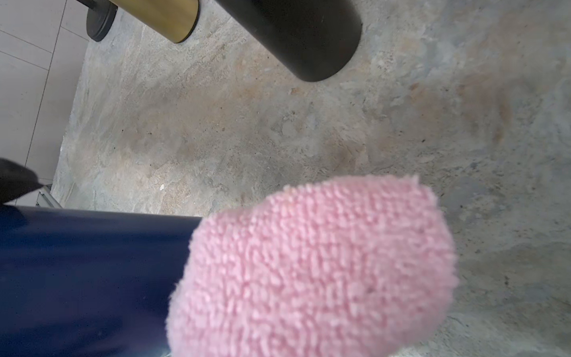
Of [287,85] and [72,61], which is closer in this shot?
[287,85]

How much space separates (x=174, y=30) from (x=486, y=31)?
0.33 meters

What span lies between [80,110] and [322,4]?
601mm

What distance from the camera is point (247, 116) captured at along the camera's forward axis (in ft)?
0.90

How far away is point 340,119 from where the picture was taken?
221 millimetres

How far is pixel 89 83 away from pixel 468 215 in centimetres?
67.4

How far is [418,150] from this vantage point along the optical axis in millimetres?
191

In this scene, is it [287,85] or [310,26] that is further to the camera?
[287,85]

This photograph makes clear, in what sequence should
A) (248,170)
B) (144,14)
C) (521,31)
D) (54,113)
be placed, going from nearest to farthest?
(521,31), (248,170), (144,14), (54,113)

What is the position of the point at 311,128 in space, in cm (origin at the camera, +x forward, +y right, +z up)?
(23.3, 2.0, 4.0)

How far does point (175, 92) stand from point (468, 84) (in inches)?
12.45

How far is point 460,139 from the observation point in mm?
180

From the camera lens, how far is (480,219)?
0.17 m

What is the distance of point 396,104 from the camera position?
0.20m

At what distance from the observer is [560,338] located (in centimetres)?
15.0

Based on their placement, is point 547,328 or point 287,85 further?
point 287,85

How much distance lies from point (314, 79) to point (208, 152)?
14.1 cm

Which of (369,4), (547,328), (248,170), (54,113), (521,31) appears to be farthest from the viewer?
(54,113)

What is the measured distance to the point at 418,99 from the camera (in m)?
0.20

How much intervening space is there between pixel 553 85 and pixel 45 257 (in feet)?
0.81

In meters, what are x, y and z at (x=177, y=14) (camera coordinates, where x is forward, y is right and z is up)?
(0.322, -0.139, 0.196)

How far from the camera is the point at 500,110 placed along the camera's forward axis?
173 millimetres

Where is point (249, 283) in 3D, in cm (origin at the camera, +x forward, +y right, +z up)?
(5.5, -0.8, -2.0)
